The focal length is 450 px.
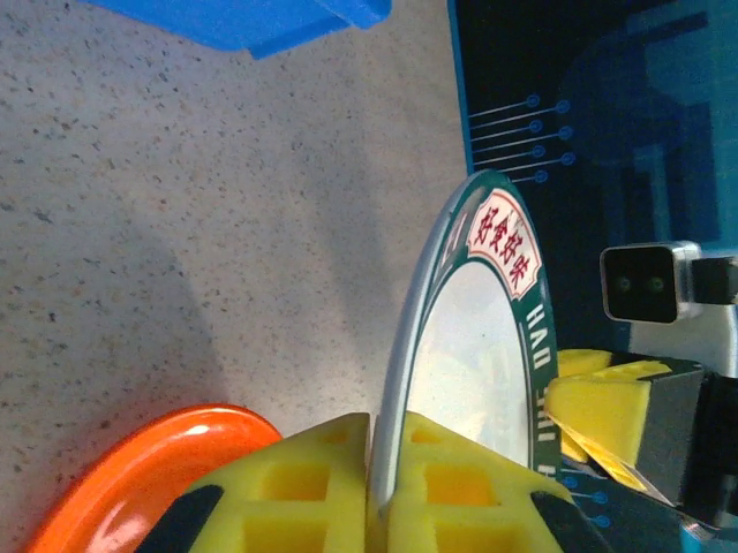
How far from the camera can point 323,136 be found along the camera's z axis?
0.333 m

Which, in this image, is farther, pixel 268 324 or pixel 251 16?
pixel 268 324

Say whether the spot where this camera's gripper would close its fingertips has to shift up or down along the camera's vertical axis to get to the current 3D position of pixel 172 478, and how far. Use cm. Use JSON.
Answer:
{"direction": "down", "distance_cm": 5.6}

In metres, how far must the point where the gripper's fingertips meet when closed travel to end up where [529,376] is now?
0.113

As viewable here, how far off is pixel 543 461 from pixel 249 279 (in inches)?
6.95

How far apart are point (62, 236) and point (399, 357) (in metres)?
0.162

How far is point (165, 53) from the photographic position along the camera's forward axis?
0.219 metres

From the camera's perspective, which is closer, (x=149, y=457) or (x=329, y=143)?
(x=149, y=457)

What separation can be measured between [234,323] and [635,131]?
59.4 cm

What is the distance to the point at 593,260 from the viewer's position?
63.6cm

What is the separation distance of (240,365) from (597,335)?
0.566 m

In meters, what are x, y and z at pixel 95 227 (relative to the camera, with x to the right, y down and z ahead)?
(-0.113, -0.020, 0.184)

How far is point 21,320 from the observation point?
0.158 meters

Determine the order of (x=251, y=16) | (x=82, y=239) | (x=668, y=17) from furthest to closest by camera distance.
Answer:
(x=668, y=17)
(x=251, y=16)
(x=82, y=239)

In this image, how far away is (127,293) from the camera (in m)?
0.194

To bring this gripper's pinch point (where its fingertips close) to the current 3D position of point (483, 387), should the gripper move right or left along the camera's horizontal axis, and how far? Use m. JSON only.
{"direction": "right", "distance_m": 0.040}

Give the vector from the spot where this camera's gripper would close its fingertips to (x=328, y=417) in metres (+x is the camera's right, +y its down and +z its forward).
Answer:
(-0.030, 0.065, 0.220)

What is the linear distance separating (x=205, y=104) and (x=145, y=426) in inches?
6.45

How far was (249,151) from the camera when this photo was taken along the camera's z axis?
0.265m

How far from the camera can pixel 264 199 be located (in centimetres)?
27.3

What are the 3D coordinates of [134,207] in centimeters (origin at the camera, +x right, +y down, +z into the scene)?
(-10.5, -3.0, 19.9)

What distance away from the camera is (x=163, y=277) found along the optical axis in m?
0.209

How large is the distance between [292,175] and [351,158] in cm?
8.2

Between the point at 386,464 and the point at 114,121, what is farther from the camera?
the point at 114,121

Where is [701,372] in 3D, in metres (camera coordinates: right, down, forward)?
(0.149, 0.043, 0.199)

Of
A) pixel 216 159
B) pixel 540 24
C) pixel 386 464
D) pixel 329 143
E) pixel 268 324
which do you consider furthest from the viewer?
pixel 540 24

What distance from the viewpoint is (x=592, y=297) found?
0.642 metres
